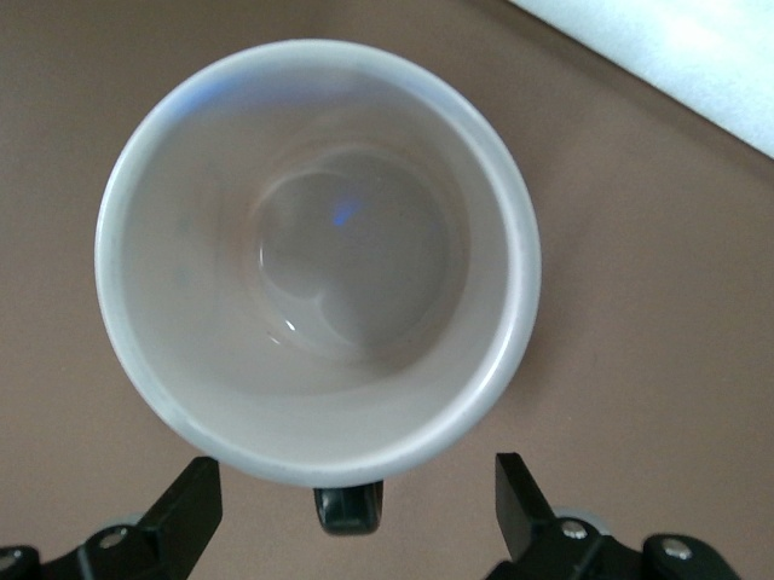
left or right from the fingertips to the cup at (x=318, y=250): left
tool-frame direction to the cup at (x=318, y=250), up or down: up
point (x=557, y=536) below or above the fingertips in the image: below
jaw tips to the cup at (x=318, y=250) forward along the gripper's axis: 3cm
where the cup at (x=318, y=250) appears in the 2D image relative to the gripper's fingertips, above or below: above
